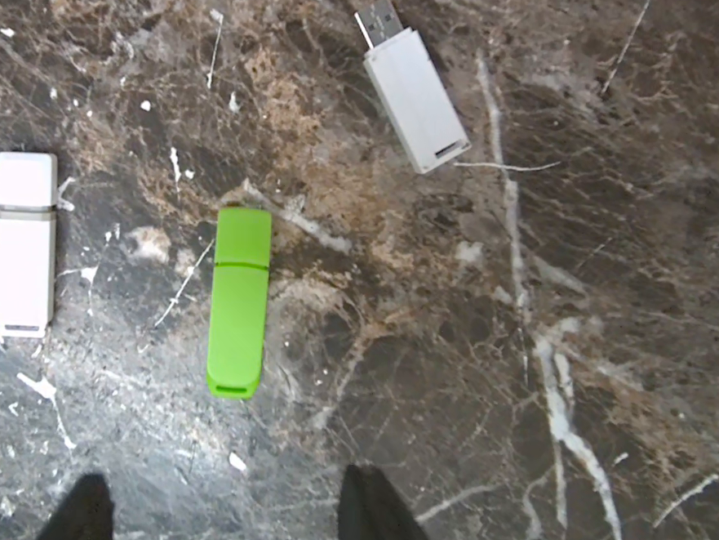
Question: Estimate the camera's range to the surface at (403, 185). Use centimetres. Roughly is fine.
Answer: 19

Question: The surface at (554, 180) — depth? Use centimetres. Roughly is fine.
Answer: 20

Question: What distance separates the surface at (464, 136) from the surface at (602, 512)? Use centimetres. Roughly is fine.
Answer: 14

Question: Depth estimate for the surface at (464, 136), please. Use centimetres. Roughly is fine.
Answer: 19

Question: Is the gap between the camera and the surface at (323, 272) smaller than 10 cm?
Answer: Nope.

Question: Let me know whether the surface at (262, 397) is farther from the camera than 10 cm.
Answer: Yep.

